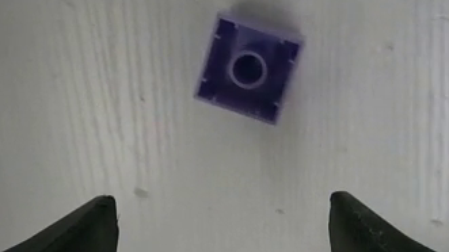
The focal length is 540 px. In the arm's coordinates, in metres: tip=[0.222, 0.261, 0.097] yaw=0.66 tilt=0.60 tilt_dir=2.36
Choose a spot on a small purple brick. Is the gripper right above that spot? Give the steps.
Small purple brick: pixel (251, 69)
Spot straight below the gripper: (245, 136)
Error right in the image: about 0.005 m
Error up in the image: about 0.031 m
Image right, in the arm's axes = (cos(yaw), sin(yaw)) = (cos(0.66), sin(0.66)) = (0.790, 0.613)
Image up, in the arm's axes = (-sin(yaw), cos(yaw)) = (-0.613, 0.790)
Move = error right * image right + error up * image up = 0.005 * (0.790, 0.613) + 0.031 * (-0.613, 0.790) = (-0.015, 0.028) m
New position = tip + move = (0.222, 0.261) + (-0.015, 0.028) = (0.207, 0.289) m
Distance to move = sqrt((-0.015)^2 + 0.028^2) = 0.032 m
Lined up (within 0.02 m)? 0.032 >= 0.02, so no
